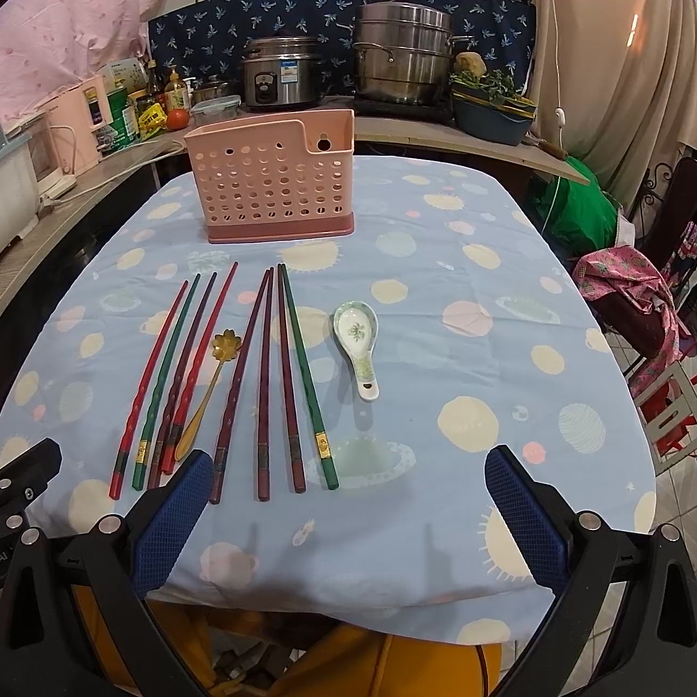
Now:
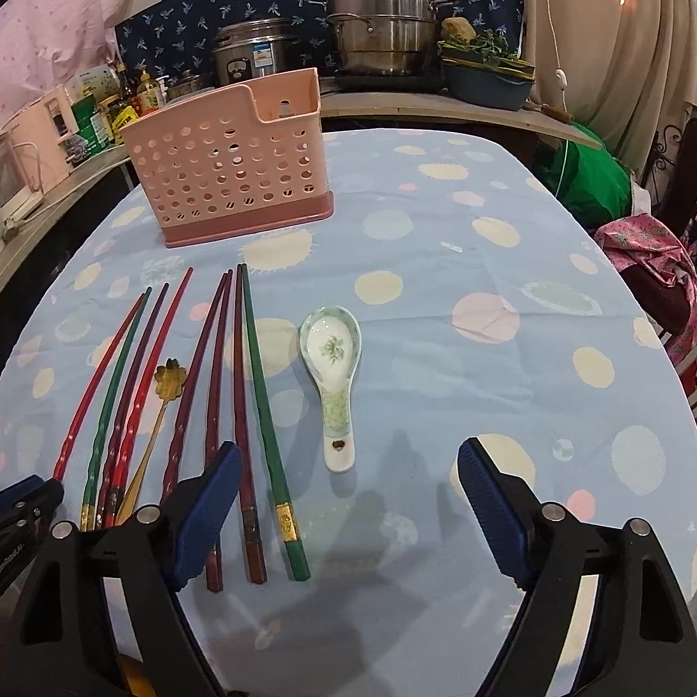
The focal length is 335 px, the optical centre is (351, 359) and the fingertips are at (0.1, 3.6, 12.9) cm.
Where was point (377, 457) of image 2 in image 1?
[386, 405]
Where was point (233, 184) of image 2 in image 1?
[277, 198]
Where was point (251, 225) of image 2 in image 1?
[287, 233]
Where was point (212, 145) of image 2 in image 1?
[265, 164]
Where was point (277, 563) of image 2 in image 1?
[313, 476]
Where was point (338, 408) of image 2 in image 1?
[364, 366]
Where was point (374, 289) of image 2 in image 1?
[386, 292]
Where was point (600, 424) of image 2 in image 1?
[551, 399]
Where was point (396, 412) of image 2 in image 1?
[400, 376]
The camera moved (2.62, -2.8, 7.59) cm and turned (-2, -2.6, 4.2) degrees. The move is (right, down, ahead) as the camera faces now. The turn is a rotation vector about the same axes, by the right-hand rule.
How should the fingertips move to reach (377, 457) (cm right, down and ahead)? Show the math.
In image 1: (386, 405)
Lens distortion: small
With the camera's turn undone = (386, 405) rotated by (2, 2.6, -4.2) degrees = (404, 390)
Parallax in y = 390 - 457 = -67 px
Pixels from centre = 390 - 359 = 31 px
Depth = (focal length * move down - pixels from centre * move ahead) / parallax = (335 * (-2.8) - 31 * 7.59) / (-67) = (-938 - 235.29) / (-67) = -1173.29 / (-67) = 17.5 cm
Right of the camera ≈ 1.4 cm
Down from the camera ≈ 5.3 cm
Offset = (right, down, depth) - fingertips = (1.4, 5.3, 17.5) - (0.1, 3.6, 12.9) = (1.3, 1.7, 4.6) cm
Between the fingers? no
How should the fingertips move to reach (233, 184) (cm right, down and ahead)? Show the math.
In image 1: (277, 198)
Lens distortion: too large to triangulate
Depth by eye ≈ 26.0 cm
Right of the camera ≈ -10.8 cm
Down from the camera ≈ -15.9 cm
Offset = (right, down, depth) - fingertips = (-10.8, -15.9, 26.0) - (0.1, 3.6, 12.9) = (-10.9, -19.5, 13.1) cm
Between the fingers? no
